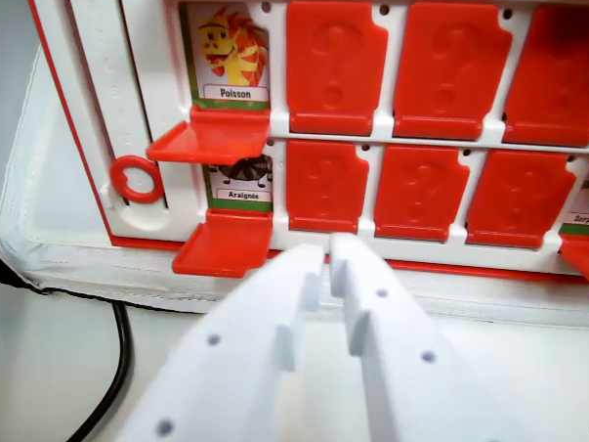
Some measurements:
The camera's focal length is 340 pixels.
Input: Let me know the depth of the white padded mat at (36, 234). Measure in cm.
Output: 15.5
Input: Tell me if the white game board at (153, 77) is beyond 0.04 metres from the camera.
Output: yes
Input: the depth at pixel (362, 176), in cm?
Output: 11.3
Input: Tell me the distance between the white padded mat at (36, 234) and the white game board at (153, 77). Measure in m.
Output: 0.105
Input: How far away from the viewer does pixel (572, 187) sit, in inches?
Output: 4.3
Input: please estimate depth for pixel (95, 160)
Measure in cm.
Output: 11.9
